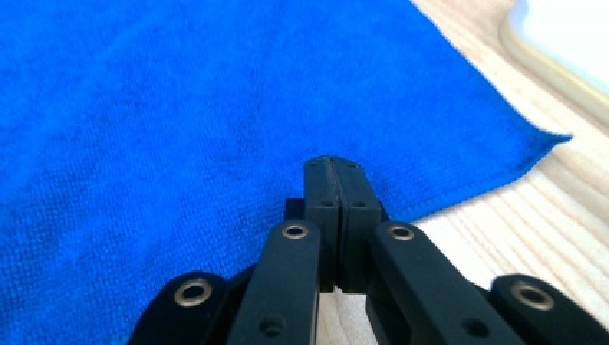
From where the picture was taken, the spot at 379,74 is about 0.16 meters away.
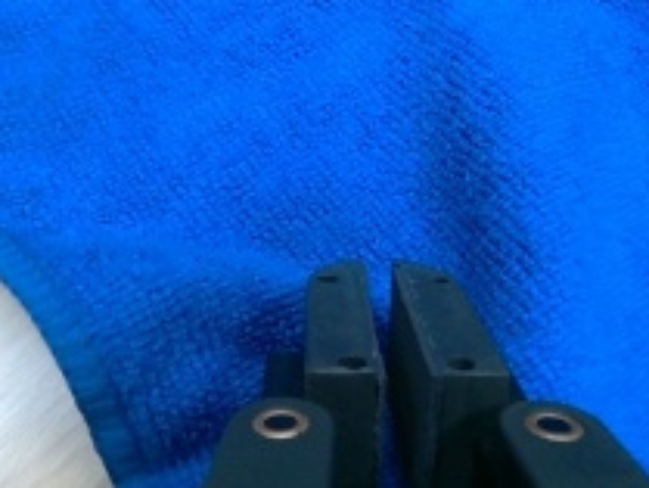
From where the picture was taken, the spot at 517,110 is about 0.15 meters away.
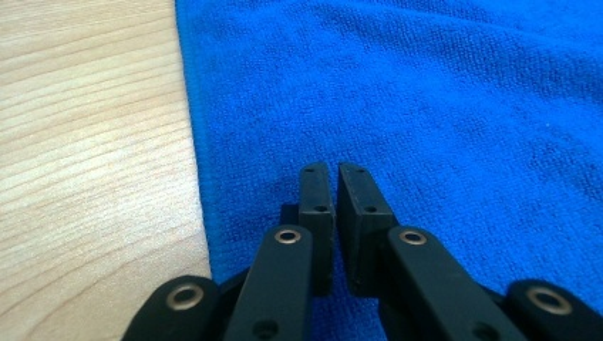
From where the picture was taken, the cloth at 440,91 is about 0.15 meters away.
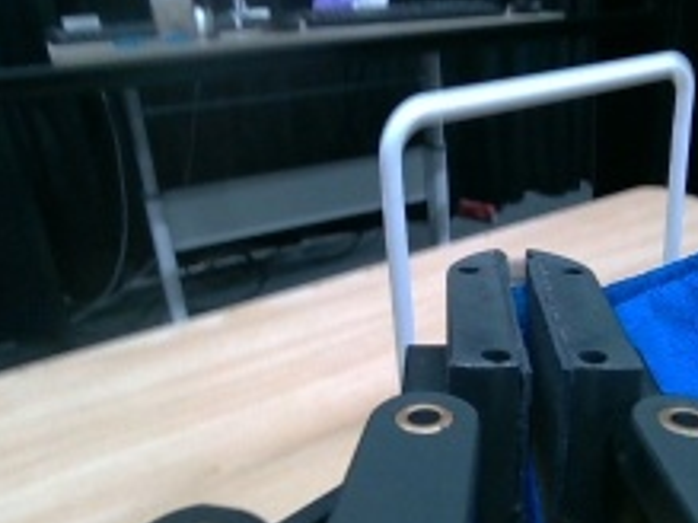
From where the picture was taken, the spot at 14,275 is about 1.56 meters away.
